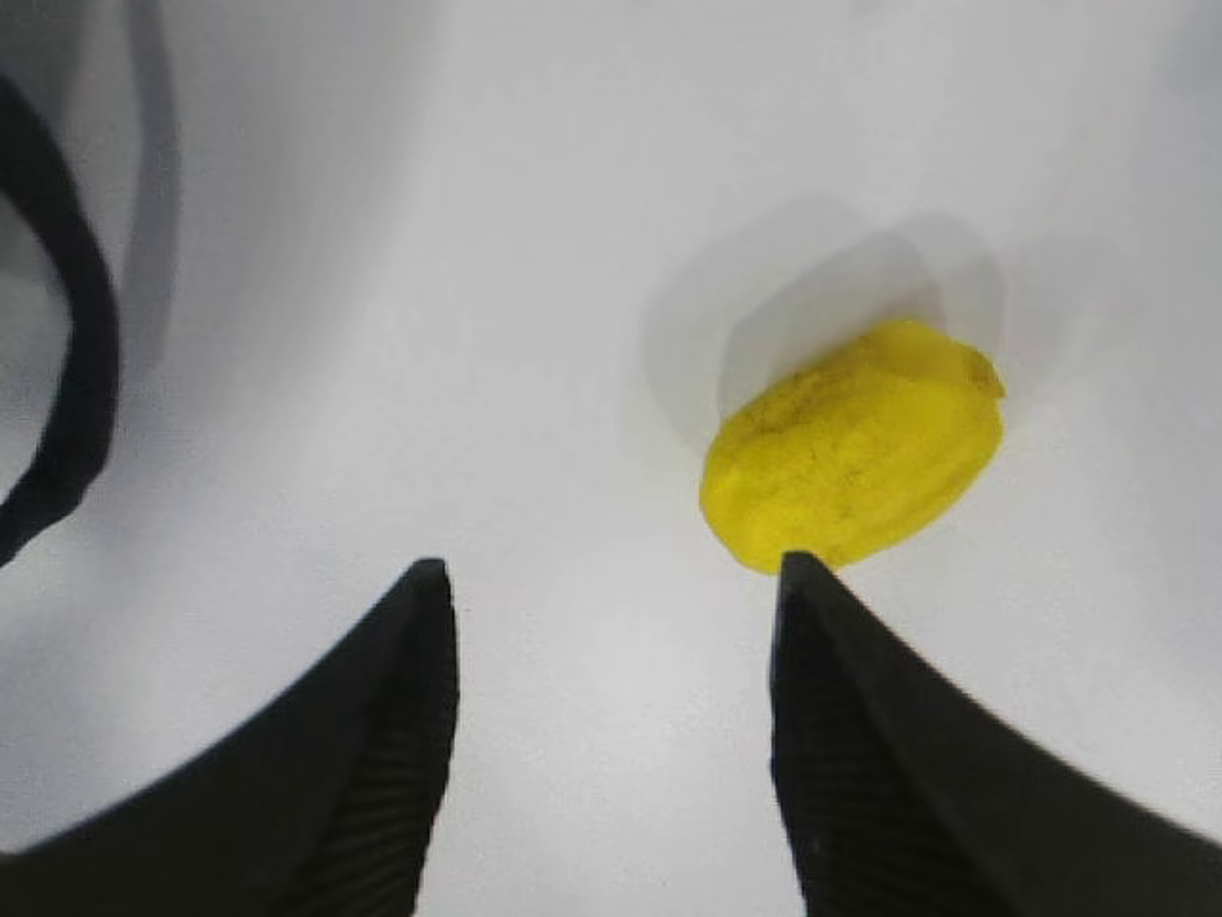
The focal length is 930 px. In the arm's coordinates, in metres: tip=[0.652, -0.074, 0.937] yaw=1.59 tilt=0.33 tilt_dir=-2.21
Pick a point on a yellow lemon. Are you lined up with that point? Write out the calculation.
Yellow lemon: pixel (854, 472)
Going straight down, the gripper lands at: (719, 421)
Error right in the image ≈ 0.033 m
Error up in the image ≈ -0.005 m
Image right, in the arm's axes = (cos(yaw), sin(yaw)) = (cos(1.59), sin(1.59)) = (-0.019, 1.000)
Image up, in the arm's axes = (-sin(yaw), cos(yaw)) = (-1.000, -0.019)
Move = error right × image right + error up × image up = 0.033 × (-0.019, 1.000) + (-0.005) × (-1.000, -0.019) = (0.004, 0.033) m
New position = tip + move = (0.652, -0.074) + (0.004, 0.033) = (0.656, -0.041) m
Length of the move = √(0.004² + 0.033²) = 0.033 m
Lined up (within 0.02 m)? 0.033 ≥ 0.02, so no
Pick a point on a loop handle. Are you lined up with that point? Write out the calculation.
Loop handle: pixel (75, 384)
Going straight down, the gripper lands at: (719, 421)
Error right in the image ≈ -0.187 m
Error up in the image ≈ 0.000 m
Image right, in the arm's axes = (cos(yaw), sin(yaw)) = (cos(1.59), sin(1.59)) = (-0.019, 1.000)
Image up, in the arm's axes = (-sin(yaw), cos(yaw)) = (-1.000, -0.019)
Move = error right × image right + error up × image up = -0.187 × (-0.019, 1.000) + 0.000 × (-1.000, -0.019) = (0.004, -0.187) m
New position = tip + move = (0.652, -0.074) + (0.004, -0.187) = (0.656, -0.261) m
Length of the move = √(0.004² + (-0.187)²) = 0.187 m
Lined up (within 0.02 m)? 0.187 ≥ 0.02, so no
